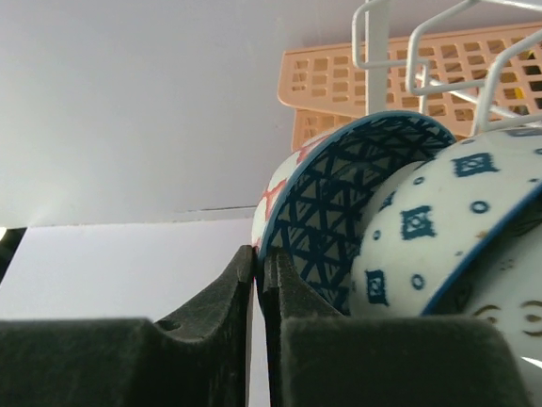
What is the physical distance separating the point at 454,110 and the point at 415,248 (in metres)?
0.25

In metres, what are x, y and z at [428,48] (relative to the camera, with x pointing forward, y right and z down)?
(0.359, 0.154, -0.152)

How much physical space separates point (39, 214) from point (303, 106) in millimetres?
666

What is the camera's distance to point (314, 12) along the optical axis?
375 mm

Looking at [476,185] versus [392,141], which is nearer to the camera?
[476,185]

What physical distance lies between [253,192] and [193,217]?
146 mm

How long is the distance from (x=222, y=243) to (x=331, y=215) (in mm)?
514

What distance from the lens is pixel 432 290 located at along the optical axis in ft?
0.30

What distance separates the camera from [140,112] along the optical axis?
20.14 inches

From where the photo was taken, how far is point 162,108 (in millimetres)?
503

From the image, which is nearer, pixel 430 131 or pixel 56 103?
pixel 430 131

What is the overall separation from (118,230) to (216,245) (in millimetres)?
226

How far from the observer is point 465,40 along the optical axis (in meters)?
0.35

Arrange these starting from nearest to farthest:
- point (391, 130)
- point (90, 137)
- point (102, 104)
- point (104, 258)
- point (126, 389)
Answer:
point (126, 389)
point (391, 130)
point (102, 104)
point (90, 137)
point (104, 258)

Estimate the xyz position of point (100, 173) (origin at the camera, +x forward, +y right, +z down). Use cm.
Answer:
(63.3, -29.0, -5.0)

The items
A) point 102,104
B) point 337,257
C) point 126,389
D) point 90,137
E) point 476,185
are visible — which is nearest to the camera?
point 126,389

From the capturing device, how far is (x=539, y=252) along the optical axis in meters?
0.08

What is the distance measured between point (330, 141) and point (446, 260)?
72 mm

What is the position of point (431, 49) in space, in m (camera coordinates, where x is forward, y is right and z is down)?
(0.358, 0.157, -0.151)

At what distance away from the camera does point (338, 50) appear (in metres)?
0.39

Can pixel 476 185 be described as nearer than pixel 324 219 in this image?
Yes

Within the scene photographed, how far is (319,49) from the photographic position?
392 millimetres

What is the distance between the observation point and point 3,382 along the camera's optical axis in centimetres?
3.1
